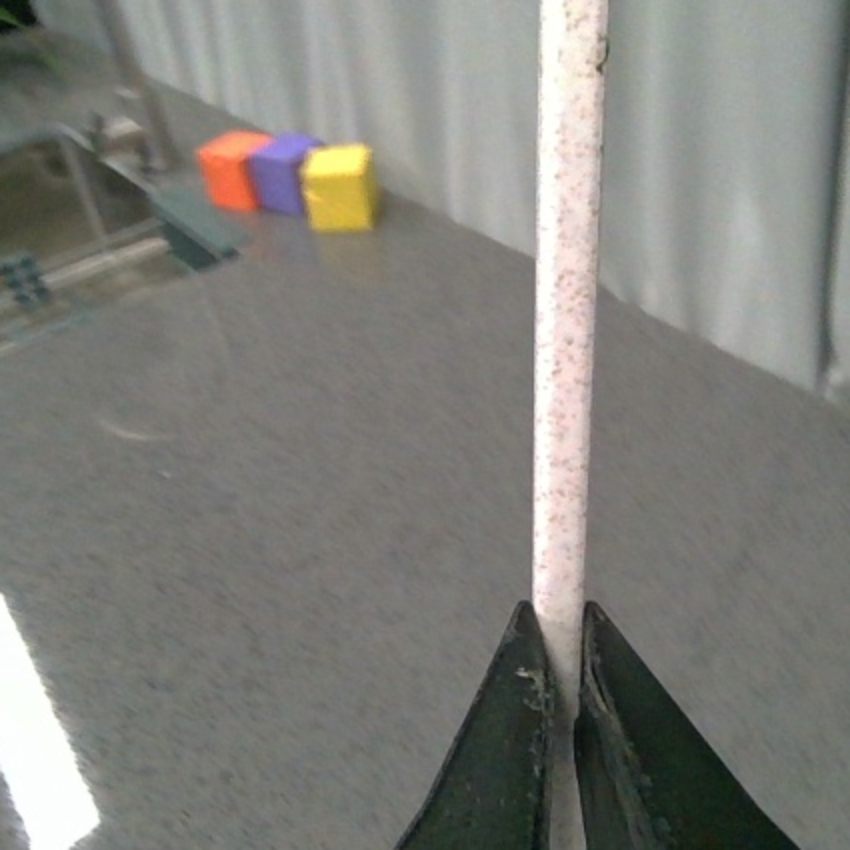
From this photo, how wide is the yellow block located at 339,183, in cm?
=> Looks like 7.5cm.
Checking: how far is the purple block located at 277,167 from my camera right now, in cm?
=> Looks like 83.2cm.
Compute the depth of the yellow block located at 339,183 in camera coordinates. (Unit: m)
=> The depth is 0.796m.
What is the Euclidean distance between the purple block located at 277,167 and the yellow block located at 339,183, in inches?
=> About 3.3in, straight-line.
